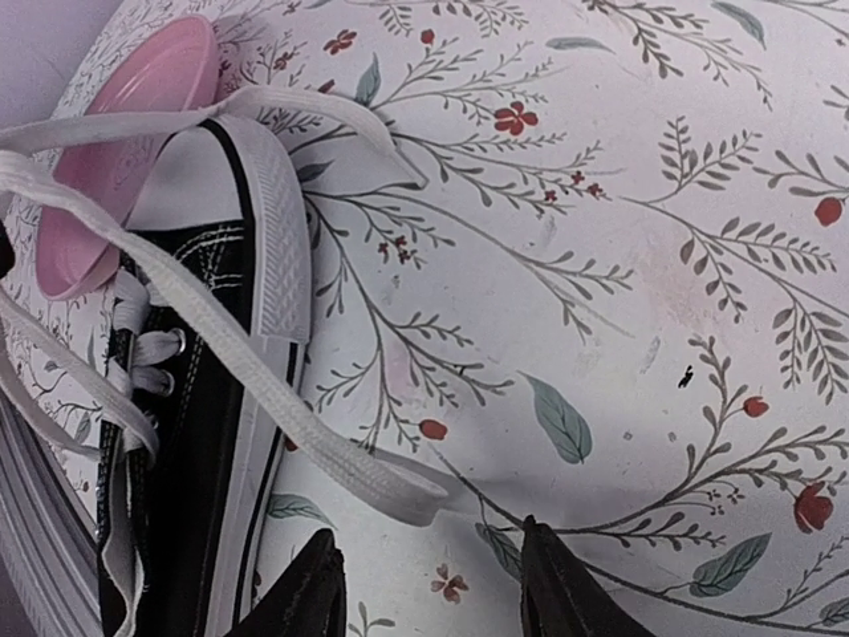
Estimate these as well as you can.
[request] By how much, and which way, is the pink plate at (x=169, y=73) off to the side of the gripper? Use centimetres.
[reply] Left 17 cm.
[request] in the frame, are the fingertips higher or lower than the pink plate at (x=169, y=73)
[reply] Lower.
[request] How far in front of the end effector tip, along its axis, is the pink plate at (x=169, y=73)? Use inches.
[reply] 9 in.
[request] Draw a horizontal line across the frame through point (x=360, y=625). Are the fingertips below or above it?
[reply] Above.
